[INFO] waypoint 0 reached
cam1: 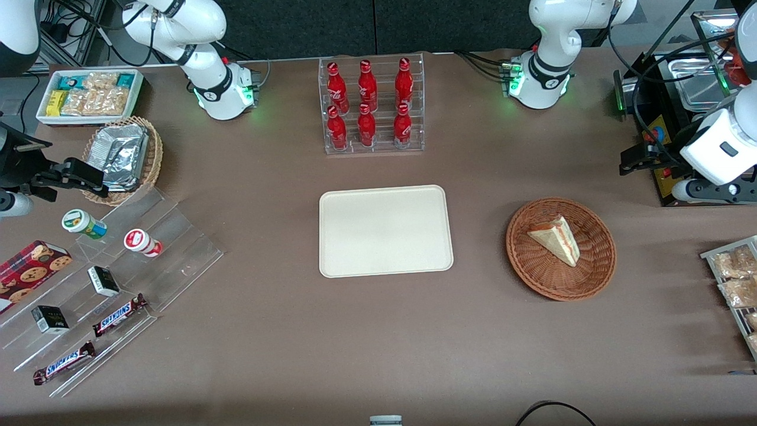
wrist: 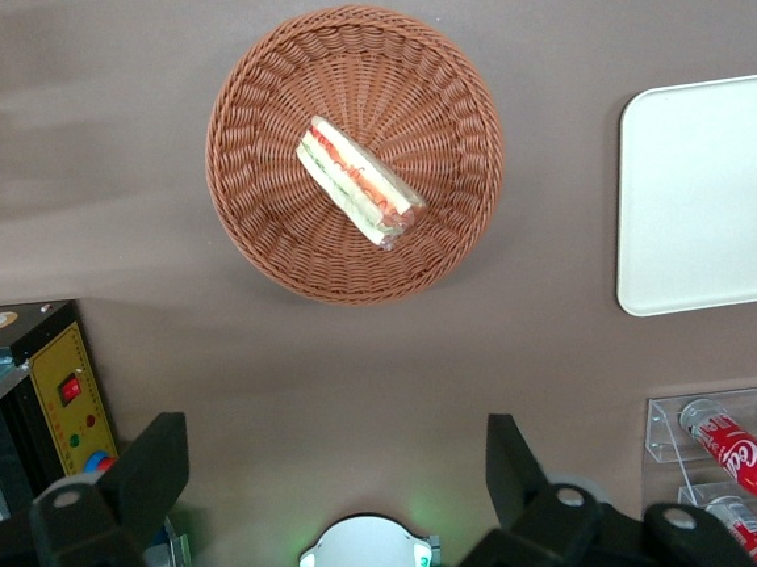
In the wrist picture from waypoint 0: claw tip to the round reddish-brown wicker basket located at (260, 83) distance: 41.4 centimetres
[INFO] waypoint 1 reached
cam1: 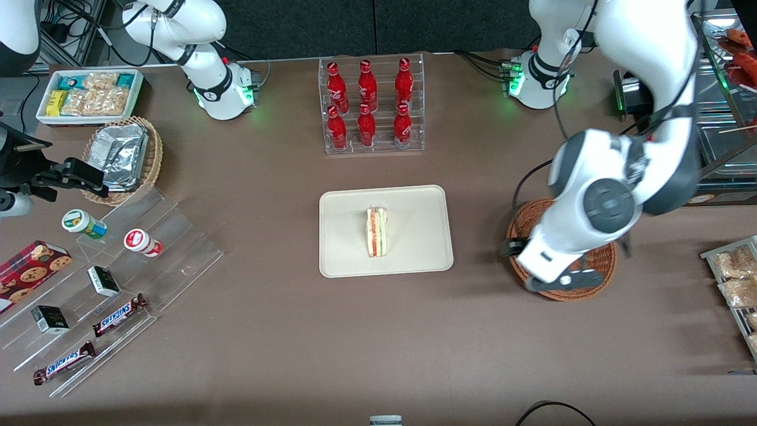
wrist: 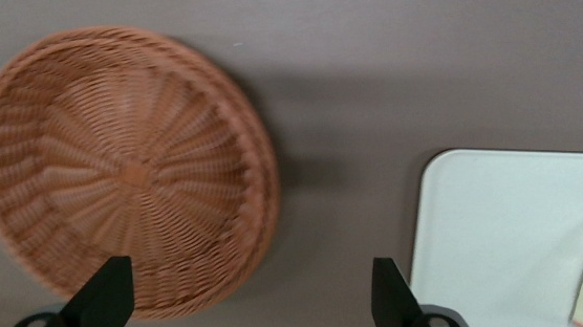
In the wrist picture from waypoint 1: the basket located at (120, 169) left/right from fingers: 15.7 centimetres to the left
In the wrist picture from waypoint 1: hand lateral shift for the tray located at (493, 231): 23.0 centimetres to the right
